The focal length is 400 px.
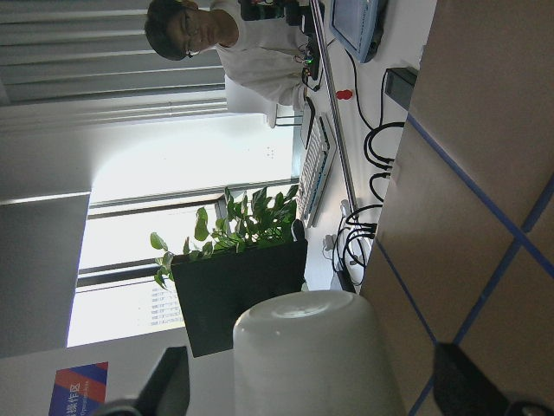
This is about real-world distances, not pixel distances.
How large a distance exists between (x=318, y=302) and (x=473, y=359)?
16.43 inches

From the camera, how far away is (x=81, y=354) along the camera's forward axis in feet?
8.234

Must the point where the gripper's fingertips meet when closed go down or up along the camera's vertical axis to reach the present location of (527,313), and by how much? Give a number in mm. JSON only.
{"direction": "down", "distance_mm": 45}

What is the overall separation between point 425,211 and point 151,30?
1.145m

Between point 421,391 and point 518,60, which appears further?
point 421,391

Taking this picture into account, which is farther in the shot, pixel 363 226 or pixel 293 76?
pixel 293 76

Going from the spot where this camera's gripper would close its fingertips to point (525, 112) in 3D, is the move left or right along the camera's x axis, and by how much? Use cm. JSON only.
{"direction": "right", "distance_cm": 21.2}

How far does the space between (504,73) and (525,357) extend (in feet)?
0.924

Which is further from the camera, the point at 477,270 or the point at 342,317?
the point at 477,270

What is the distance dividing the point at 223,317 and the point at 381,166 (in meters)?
0.607

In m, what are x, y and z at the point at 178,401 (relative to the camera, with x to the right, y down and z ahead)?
(-0.033, 0.063, 0.131)

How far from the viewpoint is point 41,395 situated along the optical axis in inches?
90.54

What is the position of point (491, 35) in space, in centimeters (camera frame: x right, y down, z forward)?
(20.7, -16.9, 39.1)

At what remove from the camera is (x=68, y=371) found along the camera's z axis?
241.8 centimetres

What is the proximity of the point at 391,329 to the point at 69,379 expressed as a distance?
2356 mm

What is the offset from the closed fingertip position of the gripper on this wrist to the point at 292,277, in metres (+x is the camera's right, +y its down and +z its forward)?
(0.022, 0.120, 0.867)

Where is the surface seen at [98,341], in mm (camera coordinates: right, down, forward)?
(-1156, 857, 2575)

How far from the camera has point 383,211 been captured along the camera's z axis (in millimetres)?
674

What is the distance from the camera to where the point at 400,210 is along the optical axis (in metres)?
0.616

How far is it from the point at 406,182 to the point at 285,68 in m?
1.068

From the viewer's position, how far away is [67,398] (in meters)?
2.297

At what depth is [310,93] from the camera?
1.232m

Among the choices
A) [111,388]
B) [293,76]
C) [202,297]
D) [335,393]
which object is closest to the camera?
[335,393]

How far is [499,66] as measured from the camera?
38.5 centimetres

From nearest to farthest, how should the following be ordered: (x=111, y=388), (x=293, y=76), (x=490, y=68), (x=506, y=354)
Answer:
(x=490, y=68) → (x=506, y=354) → (x=293, y=76) → (x=111, y=388)

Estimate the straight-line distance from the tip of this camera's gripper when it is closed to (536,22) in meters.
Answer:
0.349

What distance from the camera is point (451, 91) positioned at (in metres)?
0.462
